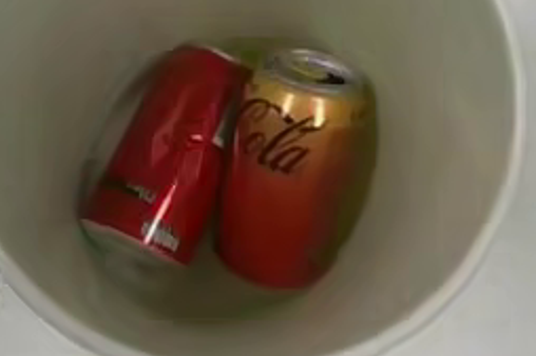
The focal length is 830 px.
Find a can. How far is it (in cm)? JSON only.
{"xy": [294, 161], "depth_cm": 40.2}
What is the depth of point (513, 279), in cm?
52.6
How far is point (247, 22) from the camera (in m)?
0.465
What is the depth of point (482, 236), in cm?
28.7
